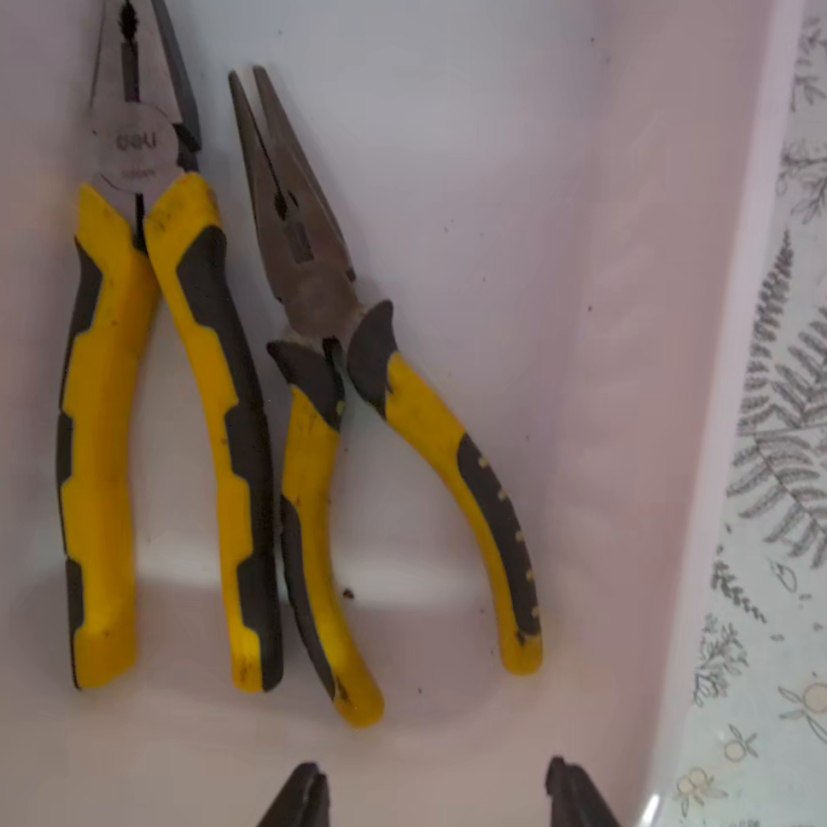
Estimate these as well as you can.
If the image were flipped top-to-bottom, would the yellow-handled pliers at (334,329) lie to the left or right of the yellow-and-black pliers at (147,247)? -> right
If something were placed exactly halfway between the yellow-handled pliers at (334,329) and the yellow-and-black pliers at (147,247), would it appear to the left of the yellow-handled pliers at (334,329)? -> yes
